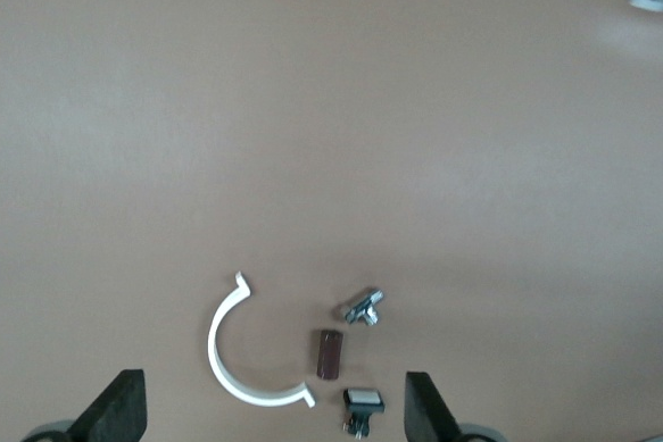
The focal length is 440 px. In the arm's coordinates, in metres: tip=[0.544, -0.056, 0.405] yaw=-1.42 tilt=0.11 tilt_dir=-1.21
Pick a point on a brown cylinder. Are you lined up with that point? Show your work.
Brown cylinder: at (330, 339)
Going straight down, the gripper lands at: (260, 257)
Offset right in the image: about 0.087 m
Offset up in the image: about -0.106 m
Image right, in the arm's axes = (cos(yaw), sin(yaw)) = (cos(-1.42), sin(-1.42)) = (0.150, -0.989)
Image up, in the arm's axes = (-sin(yaw), cos(yaw)) = (0.989, 0.150)
Move = offset right * image right + offset up * image up = 0.087 * (0.150, -0.989) + (-0.106) * (0.989, 0.150) = (-0.092, -0.102) m
New position = tip + move = (0.544, -0.056) + (-0.092, -0.102) = (0.452, -0.158) m
Length of the move = sqrt((-0.092)^2 + (-0.102)^2) = 0.137 m
Lined up (within 0.02 m)? 0.137 >= 0.02, so no
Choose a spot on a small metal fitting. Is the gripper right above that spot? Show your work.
Small metal fitting: at (361, 307)
Going straight down, the gripper lands at: (260, 257)
Offset right in the image: about 0.128 m
Offset up in the image: about -0.067 m
Image right, in the arm's axes = (cos(yaw), sin(yaw)) = (cos(-1.42), sin(-1.42)) = (0.150, -0.989)
Image up, in the arm's axes = (-sin(yaw), cos(yaw)) = (0.989, 0.150)
Move = offset right * image right + offset up * image up = 0.128 * (0.150, -0.989) + (-0.067) * (0.989, 0.150) = (-0.047, -0.137) m
New position = tip + move = (0.544, -0.056) + (-0.047, -0.137) = (0.497, -0.193) m
Length of the move = sqrt((-0.047)^2 + (-0.137)^2) = 0.145 m
Lined up (within 0.02 m)? 0.145 >= 0.02, so no
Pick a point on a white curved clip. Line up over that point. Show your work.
White curved clip: at (259, 398)
Going straight down, the gripper lands at: (260, 257)
Offset right in the image: about -0.006 m
Offset up in the image: about -0.184 m
Image right, in the arm's axes = (cos(yaw), sin(yaw)) = (cos(-1.42), sin(-1.42)) = (0.150, -0.989)
Image up, in the arm's axes = (-sin(yaw), cos(yaw)) = (0.989, 0.150)
Move = offset right * image right + offset up * image up = -0.006 * (0.150, -0.989) + (-0.184) * (0.989, 0.150) = (-0.183, -0.022) m
New position = tip + move = (0.544, -0.056) + (-0.183, -0.022) = (0.361, -0.078) m
Length of the move = sqrt((-0.183)^2 + (-0.022)^2) = 0.184 m
Lined up before moving (within 0.02 m)? 0.184 >= 0.02, so no
